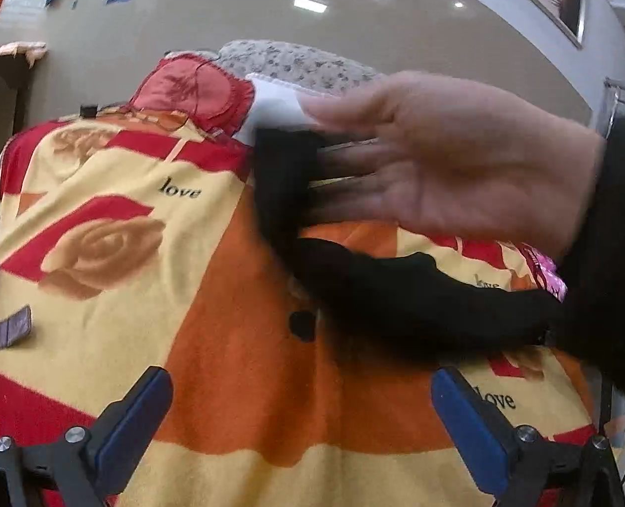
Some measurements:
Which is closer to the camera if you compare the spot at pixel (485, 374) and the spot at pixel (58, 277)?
The spot at pixel (58, 277) is closest.
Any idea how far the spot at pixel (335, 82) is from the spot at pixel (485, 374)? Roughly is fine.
It's about 1055 mm.
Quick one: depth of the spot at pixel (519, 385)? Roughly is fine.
It's roughly 243 mm from the lens.
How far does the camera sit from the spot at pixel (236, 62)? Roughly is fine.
I'd say 925 mm.
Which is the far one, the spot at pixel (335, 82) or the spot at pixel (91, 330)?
The spot at pixel (335, 82) is deeper.
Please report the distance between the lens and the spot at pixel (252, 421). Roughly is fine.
About 140 mm from the camera.
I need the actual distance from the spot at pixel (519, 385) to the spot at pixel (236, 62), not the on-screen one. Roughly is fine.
I'd say 1174 mm.
